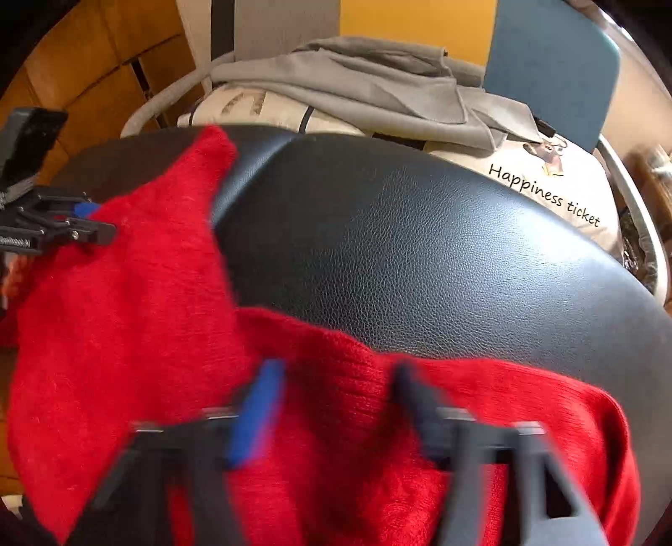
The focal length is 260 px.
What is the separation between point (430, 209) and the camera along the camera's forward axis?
180 millimetres

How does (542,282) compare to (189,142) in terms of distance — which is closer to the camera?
(542,282)

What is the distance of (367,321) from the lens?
0.150 m

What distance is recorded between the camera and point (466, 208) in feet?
0.591

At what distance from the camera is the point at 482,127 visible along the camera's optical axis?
1.050ft

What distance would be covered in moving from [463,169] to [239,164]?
8.36 inches

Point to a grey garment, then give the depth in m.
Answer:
[377,84], 0.377 m

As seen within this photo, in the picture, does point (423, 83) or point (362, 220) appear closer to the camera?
point (362, 220)

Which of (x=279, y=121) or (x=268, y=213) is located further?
(x=279, y=121)

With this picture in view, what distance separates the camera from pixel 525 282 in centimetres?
15.3

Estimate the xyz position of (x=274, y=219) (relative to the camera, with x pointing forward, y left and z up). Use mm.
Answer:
(184, 46, 55)

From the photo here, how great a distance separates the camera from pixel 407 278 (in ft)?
0.523

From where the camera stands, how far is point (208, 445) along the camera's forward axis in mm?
57

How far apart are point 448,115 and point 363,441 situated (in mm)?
494

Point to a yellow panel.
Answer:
(411, 24)

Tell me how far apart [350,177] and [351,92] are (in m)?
0.346

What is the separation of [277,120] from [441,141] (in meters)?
0.314

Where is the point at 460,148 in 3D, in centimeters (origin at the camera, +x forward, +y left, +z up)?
(36.2, -21.9, 25.1)

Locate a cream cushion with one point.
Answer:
(559, 184)

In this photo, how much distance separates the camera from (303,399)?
10.9 centimetres
